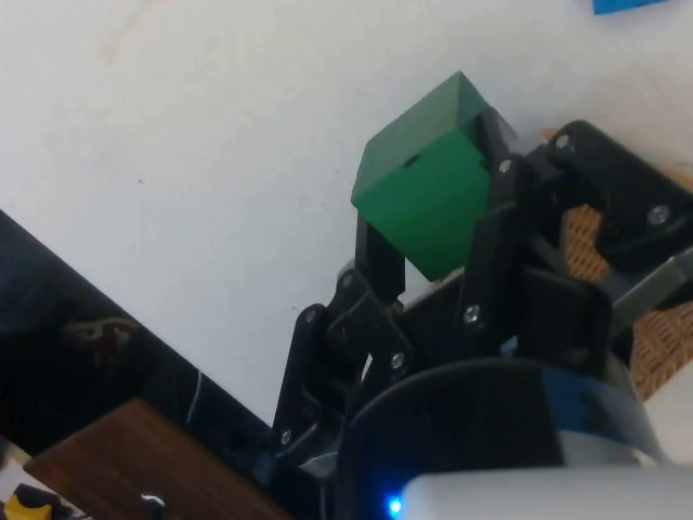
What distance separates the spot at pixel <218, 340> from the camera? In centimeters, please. about 70.8 cm
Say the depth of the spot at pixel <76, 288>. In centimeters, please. about 178.5 cm
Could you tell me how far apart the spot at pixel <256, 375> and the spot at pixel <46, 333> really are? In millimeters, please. about 1387 mm
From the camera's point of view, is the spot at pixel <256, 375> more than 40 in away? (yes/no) no
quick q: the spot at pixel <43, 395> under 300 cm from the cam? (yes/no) yes
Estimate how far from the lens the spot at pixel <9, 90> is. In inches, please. about 22.3 in
